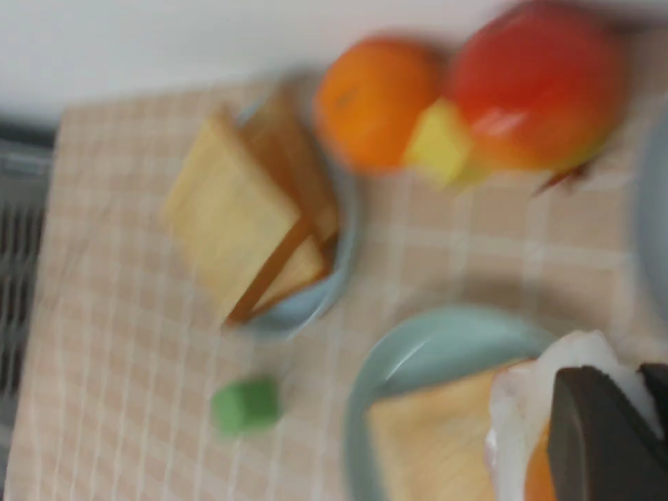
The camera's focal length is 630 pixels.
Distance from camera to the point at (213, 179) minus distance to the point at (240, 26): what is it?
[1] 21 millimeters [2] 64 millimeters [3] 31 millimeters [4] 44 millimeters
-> 2
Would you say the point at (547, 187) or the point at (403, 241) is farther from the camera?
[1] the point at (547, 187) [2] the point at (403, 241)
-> 2
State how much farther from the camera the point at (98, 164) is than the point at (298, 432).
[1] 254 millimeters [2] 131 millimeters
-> 1
